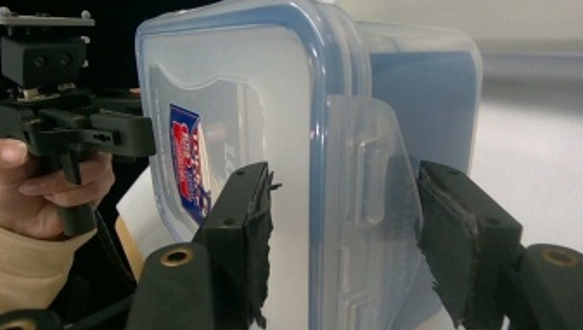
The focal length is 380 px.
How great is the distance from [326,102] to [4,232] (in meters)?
0.351

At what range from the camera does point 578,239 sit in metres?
0.165

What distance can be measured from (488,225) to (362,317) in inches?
1.66

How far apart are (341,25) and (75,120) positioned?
20.4cm

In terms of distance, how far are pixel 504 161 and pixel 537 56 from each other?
80 mm

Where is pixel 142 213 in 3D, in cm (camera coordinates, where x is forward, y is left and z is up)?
(48.5, 18.7, -6.1)

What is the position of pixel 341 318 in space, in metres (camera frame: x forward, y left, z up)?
(0.091, -0.012, -0.038)

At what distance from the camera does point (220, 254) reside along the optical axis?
0.068 metres

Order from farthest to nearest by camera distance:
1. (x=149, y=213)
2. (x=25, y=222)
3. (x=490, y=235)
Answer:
(x=149, y=213) > (x=25, y=222) > (x=490, y=235)

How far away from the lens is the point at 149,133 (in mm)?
227

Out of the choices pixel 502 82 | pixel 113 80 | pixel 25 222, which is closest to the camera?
pixel 502 82

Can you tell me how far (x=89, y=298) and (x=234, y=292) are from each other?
48.7 cm

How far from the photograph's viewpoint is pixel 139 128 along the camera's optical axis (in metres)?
0.222

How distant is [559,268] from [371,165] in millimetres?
40

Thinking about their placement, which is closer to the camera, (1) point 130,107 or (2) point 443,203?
(2) point 443,203

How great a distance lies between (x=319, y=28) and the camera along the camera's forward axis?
8.2 cm

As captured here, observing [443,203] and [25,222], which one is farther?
[25,222]

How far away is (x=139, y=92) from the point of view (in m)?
0.297

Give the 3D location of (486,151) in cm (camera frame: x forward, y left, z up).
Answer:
(21.9, -11.7, 0.8)

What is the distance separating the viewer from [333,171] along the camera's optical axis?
8.2 cm

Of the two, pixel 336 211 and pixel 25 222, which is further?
pixel 25 222

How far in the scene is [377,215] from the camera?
0.088 m

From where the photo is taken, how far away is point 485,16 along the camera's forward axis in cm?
27.5
